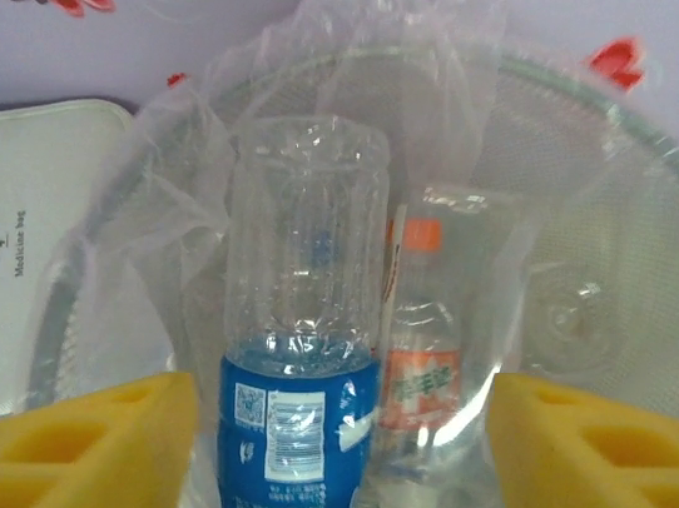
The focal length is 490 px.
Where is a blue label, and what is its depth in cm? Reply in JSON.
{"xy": [293, 434], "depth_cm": 17.6}
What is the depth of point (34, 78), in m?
0.41
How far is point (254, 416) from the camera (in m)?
0.18
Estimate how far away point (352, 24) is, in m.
0.21
